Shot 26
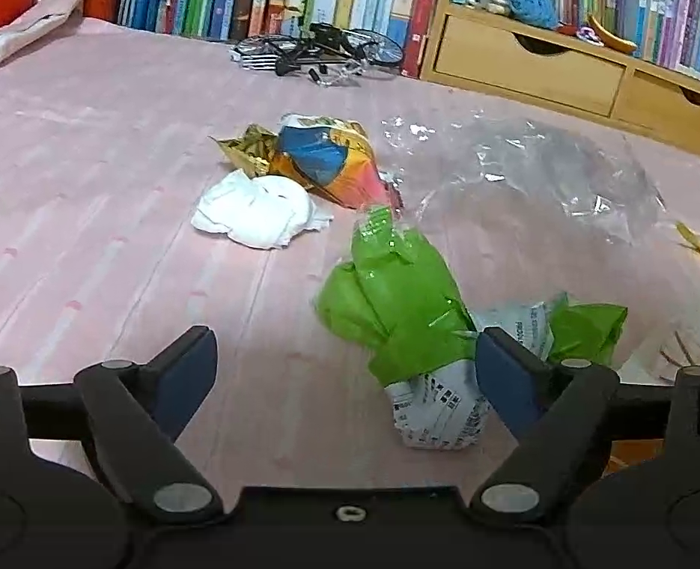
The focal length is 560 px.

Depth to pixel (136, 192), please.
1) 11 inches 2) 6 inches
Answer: 1
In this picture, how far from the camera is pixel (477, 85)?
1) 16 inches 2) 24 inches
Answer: 2
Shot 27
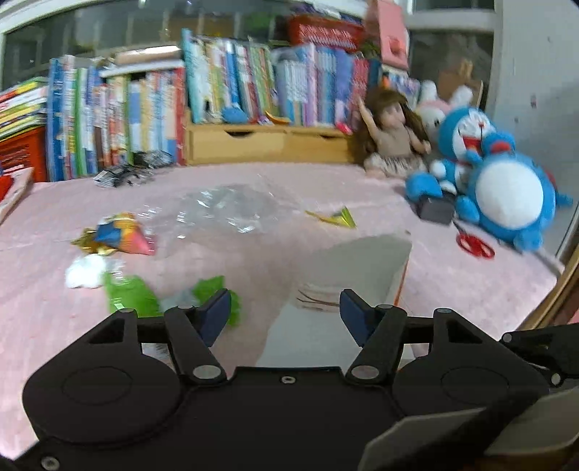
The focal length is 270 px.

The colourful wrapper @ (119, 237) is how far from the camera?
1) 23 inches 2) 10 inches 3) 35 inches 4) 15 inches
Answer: 2
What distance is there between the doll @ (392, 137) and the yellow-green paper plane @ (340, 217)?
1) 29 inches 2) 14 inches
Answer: 2
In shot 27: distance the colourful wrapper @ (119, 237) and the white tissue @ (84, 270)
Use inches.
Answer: 2 inches
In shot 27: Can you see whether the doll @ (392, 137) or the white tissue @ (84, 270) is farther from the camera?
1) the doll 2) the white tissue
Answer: 1
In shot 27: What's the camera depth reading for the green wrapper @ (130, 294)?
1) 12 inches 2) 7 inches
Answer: 2
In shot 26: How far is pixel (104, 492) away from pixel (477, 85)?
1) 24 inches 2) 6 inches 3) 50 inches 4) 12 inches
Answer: 1
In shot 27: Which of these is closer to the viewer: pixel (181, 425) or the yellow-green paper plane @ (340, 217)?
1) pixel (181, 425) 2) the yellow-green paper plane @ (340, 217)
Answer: 1
